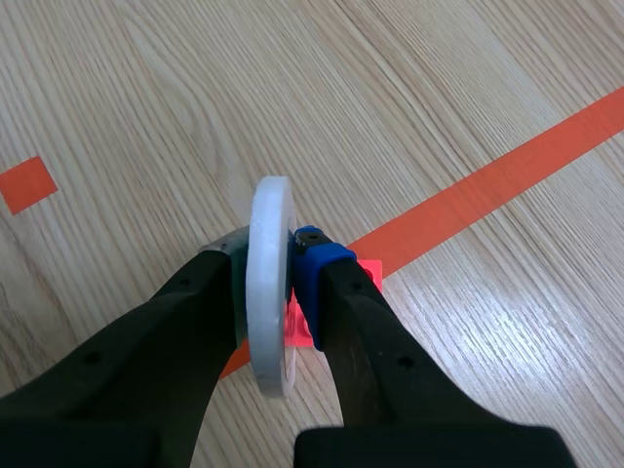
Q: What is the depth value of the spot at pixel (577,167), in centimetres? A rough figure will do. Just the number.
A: 19
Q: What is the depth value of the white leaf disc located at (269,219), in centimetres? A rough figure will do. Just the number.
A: 9
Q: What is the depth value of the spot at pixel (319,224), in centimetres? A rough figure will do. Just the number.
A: 17
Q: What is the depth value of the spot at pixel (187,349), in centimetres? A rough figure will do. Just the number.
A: 8
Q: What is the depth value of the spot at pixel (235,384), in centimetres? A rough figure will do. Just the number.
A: 15
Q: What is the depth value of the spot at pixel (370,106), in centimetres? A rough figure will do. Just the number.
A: 19
